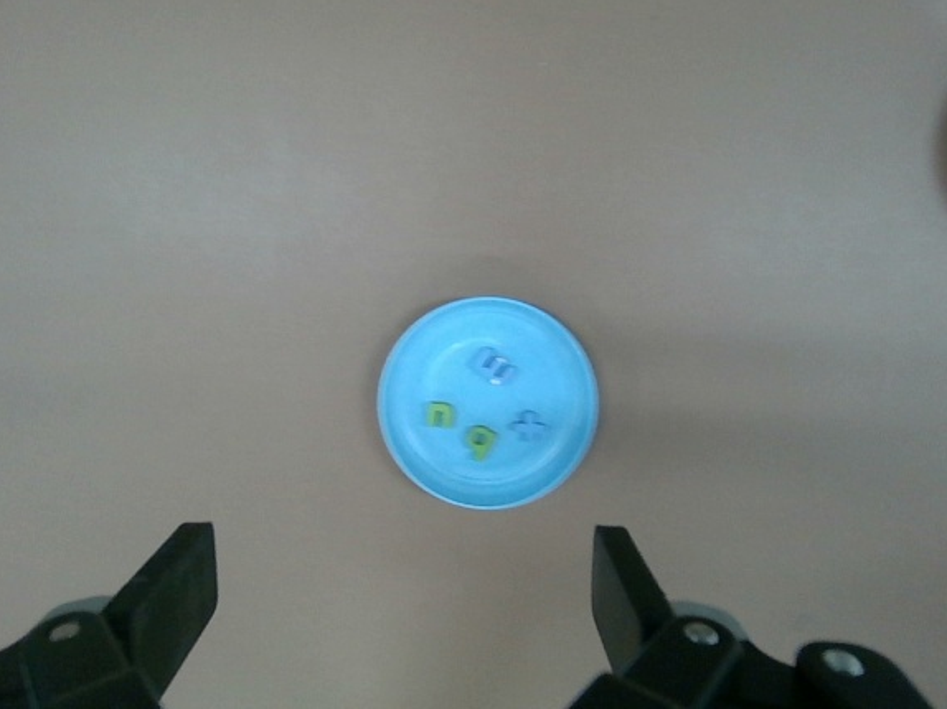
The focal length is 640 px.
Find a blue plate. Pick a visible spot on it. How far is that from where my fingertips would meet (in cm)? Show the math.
Where the fingertips would meet: at (404, 562), depth ≈ 16.4 cm
Blue plate: at (489, 403), depth ≈ 60.8 cm
Forward = object depth − fingertip depth = 60.8 − 16.4 = 44.4 cm
Right of the fingertips ≈ 5.3 cm
Down from the fingertips ≈ 1.6 cm
Straight-line distance = √(forward² + right² + down²) = √(44.4² + 5.3² + 1.6²) = 44.7 cm
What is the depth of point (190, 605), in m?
0.14
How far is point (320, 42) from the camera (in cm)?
59.0
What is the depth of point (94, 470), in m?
0.63
